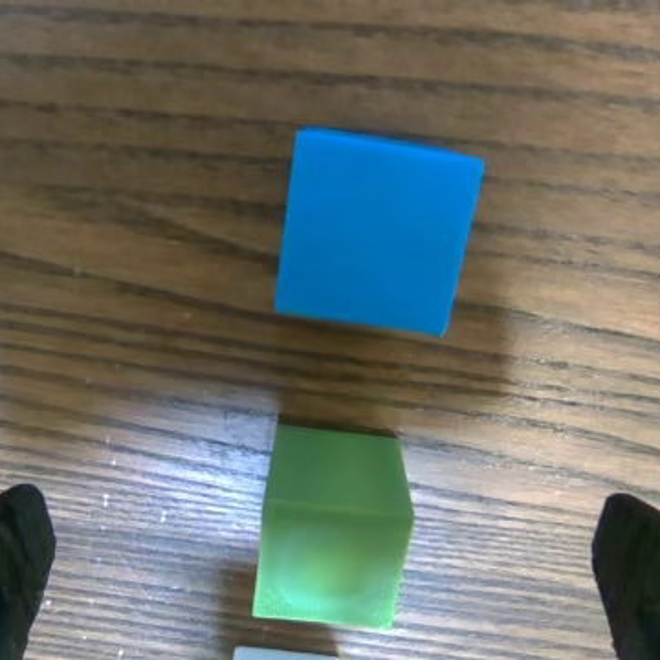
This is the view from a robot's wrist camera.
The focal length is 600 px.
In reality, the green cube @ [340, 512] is 1.0 in wide.
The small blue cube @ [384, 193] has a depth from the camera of 3.4 in.
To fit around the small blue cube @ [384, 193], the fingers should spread 1.0 in.
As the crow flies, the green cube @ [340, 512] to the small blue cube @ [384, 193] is 2.1 in.
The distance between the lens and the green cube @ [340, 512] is 4.0 in.
